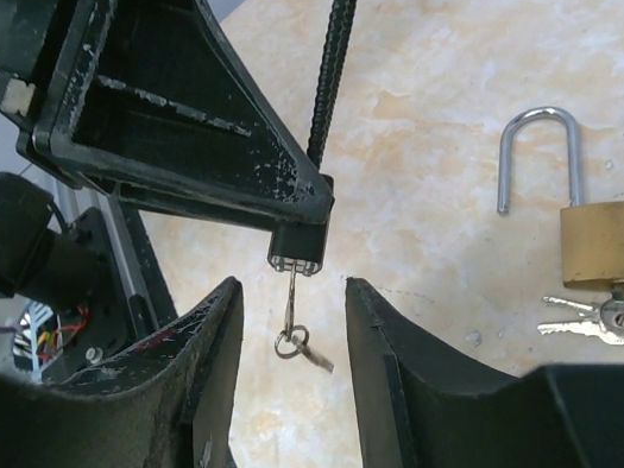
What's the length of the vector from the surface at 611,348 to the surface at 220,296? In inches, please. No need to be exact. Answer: Roughly 8 inches
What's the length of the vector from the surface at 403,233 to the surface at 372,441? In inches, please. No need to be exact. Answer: Roughly 9 inches
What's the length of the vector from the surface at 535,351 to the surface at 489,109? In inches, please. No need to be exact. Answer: Roughly 7 inches
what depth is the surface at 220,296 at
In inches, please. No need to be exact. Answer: Roughly 5 inches
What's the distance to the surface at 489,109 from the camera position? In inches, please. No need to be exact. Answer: Roughly 13 inches
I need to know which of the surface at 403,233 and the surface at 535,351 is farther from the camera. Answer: The surface at 403,233
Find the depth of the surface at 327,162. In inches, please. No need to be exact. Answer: Roughly 15 inches
